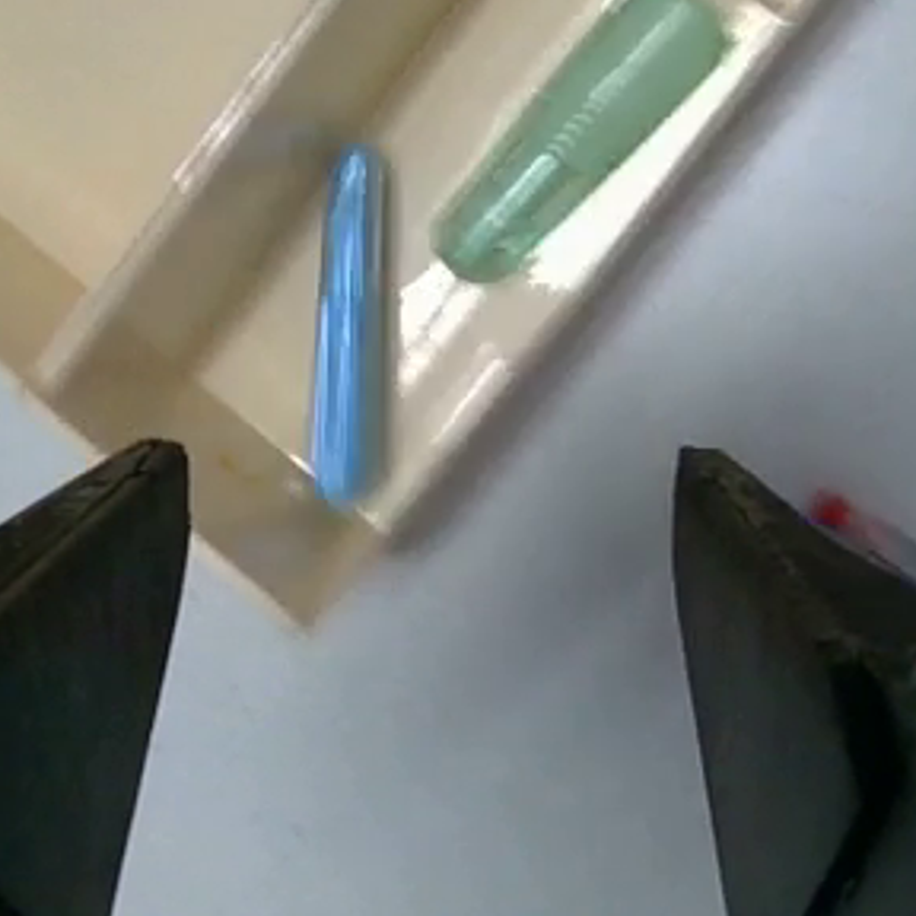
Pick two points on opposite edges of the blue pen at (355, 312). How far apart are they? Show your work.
Physical size: about 8.6 cm
Edge pixels: (344, 504), (365, 149)
Size in pixels = sqrt((365 - 344)^2 + (504 - 149)^2) = 356 px
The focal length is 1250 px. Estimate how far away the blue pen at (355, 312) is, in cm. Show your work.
Depth = focal length * physical size / size in pixels = 1250 * 8.6 / 356 = 30.2 cm
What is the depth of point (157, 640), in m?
0.141
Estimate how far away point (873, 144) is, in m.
0.293
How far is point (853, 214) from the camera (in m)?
0.295
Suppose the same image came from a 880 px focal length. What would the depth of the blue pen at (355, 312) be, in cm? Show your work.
Depth = focal length * physical size / size in pixels = 880 * 8.6 / 356 = 21.3 cm
